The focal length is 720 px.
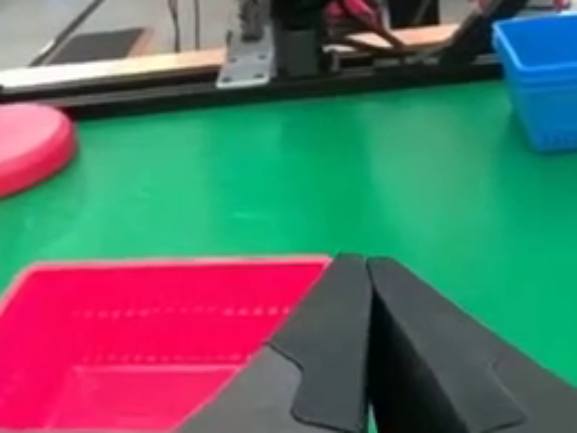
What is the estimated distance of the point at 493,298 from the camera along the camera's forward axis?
0.399 metres

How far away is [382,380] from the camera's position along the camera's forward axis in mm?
88

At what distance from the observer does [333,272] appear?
0.333 ft

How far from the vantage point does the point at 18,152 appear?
0.591 meters

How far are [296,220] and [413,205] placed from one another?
81 millimetres

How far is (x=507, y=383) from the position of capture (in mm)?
67

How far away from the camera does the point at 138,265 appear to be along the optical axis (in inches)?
13.44

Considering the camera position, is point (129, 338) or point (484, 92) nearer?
point (129, 338)

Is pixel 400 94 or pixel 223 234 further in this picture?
pixel 400 94

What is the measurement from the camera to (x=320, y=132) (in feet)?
2.006

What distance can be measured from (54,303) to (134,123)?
0.352 meters

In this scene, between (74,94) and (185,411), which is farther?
(74,94)

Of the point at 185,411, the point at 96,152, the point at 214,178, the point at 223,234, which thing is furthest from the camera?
the point at 96,152

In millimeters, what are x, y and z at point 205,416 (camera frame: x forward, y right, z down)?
(63, -7, 17)

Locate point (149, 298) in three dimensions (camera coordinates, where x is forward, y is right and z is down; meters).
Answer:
(0.350, -0.067, 0.039)

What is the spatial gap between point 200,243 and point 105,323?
0.137 m

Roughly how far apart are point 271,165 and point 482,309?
0.760ft

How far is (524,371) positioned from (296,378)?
2.2 cm

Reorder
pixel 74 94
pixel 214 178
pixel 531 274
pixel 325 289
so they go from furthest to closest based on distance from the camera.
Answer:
1. pixel 74 94
2. pixel 214 178
3. pixel 531 274
4. pixel 325 289

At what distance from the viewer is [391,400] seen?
0.086 m

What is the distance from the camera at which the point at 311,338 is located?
78 mm

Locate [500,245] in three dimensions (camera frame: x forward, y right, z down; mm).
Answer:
(441, 130, 17)

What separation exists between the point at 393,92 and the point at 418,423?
2.001ft
